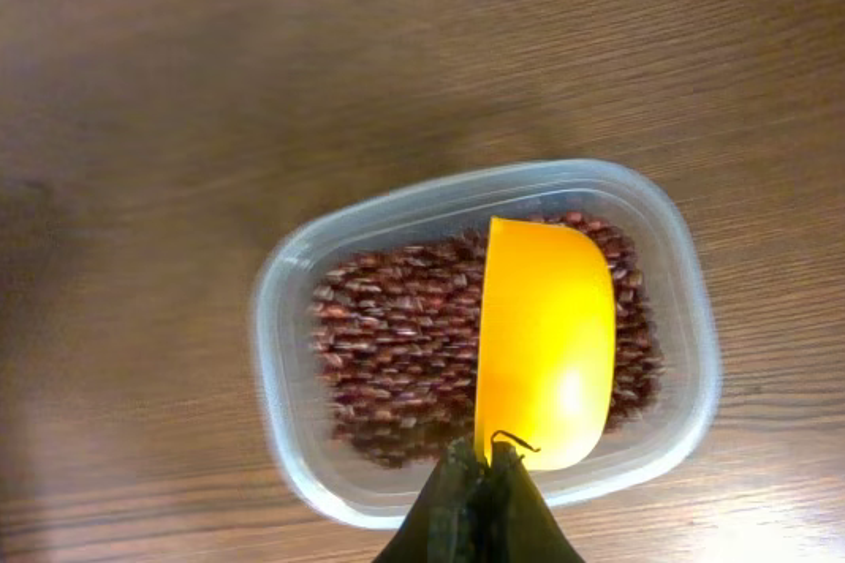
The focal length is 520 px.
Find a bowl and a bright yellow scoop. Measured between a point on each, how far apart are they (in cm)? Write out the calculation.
Bowl: pixel (358, 492), depth ≈ 18.7 cm
Bright yellow scoop: pixel (545, 370), depth ≈ 10.5 cm
Gap across the image ≈ 8.3 cm
Depth gap = 18.7 - 10.5 = 8.2 cm
Total distance = √(gap across the image² + depth gap²) = √(8.3² + 8.2²) = 11.7 cm
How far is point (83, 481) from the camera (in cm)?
26.8
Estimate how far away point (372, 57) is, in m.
0.271
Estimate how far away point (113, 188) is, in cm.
27.9
